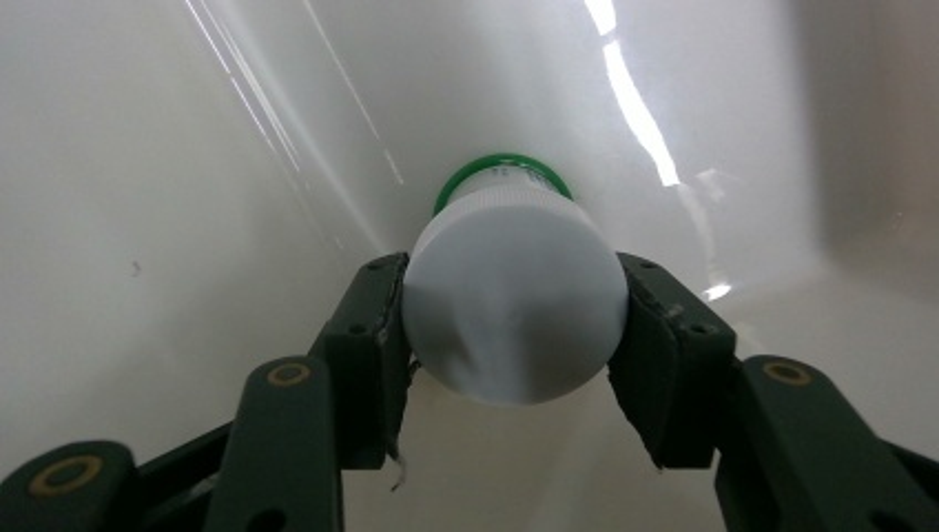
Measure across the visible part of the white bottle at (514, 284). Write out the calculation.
Actual size ≈ 3.7 cm
Endpoints: (420, 239), (622, 336)
Size in the image = √((622 − 420)² + (336 − 239)²) = 224 px
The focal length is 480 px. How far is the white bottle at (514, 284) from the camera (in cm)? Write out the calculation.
Depth = focal length × actual size / size in the image = 480 × 3.7 / 224 = 7.9 cm
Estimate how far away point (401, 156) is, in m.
0.130
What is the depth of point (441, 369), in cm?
8.1
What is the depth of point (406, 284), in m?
0.080
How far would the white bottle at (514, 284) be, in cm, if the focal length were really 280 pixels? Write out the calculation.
Depth = focal length × actual size / size in the image = 280 × 3.7 / 224 = 4.6 cm
